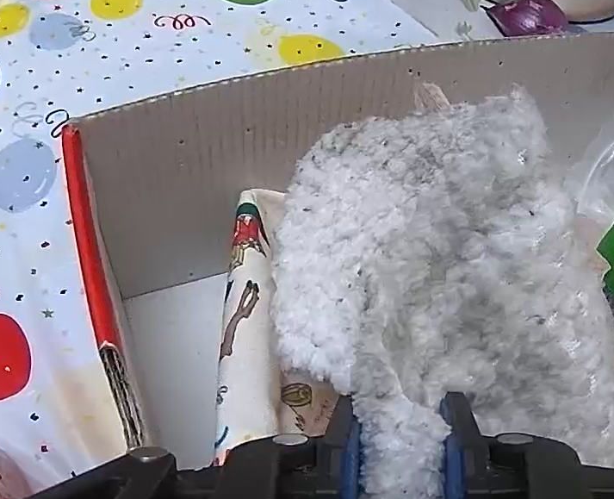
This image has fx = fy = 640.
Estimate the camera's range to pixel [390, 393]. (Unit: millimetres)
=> 128mm
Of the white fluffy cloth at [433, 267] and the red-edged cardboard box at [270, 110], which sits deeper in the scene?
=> the red-edged cardboard box
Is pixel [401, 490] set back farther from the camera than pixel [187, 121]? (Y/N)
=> N
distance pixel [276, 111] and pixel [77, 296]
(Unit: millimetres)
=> 133mm
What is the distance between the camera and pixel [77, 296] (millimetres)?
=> 290mm
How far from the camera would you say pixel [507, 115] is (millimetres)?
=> 150mm
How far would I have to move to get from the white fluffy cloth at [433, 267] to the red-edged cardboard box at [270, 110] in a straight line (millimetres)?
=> 115mm
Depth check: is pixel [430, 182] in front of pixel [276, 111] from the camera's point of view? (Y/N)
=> Y
